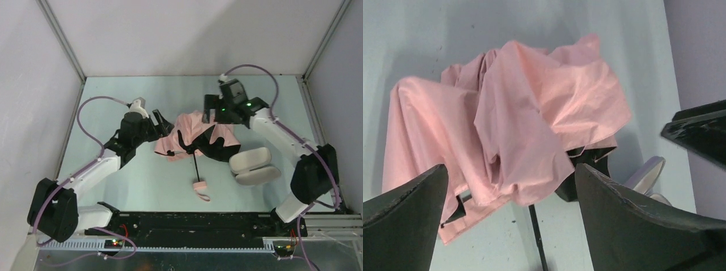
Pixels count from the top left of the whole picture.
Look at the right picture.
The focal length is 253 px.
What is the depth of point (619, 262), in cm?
8.9
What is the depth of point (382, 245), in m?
0.076
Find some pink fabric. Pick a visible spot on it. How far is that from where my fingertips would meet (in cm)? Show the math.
Where the fingertips would meet: at (510, 170), depth ≈ 14.9 cm
Pink fabric: at (509, 115), depth ≈ 21.7 cm
Ahead = object depth - fingertip depth = 21.7 - 14.9 = 6.8 cm
Right of the fingertips ≈ -0.2 cm
Down from the fingertips ≈ -3.9 cm
Straight-line distance = √(ahead² + right² + down²) = √(6.8² + (-0.2)² + (-3.9)²) = 7.8 cm
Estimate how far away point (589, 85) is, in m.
0.248
